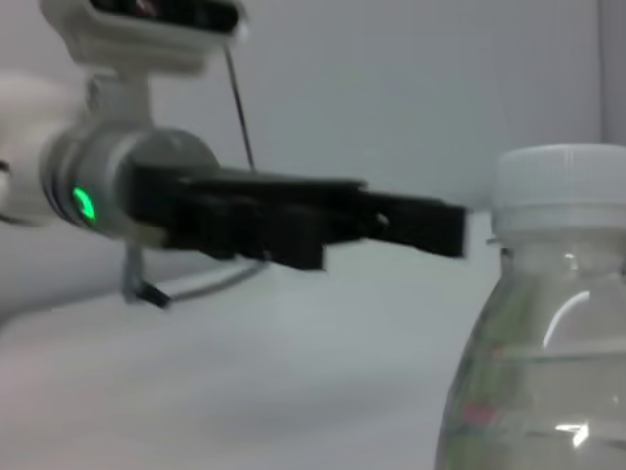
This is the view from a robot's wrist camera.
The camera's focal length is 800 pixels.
Between the spot at (194, 372) and the spot at (131, 464), the greater distance from the camera belongs to the spot at (194, 372).
From the viewpoint of this photo, the spot at (233, 365) is 61.3 centimetres away.
Of the spot at (217, 420) and the spot at (390, 272), the more remote from the camera is the spot at (390, 272).
As the crow flies, the spot at (194, 372) to the spot at (417, 255) is 23.7 centimetres.
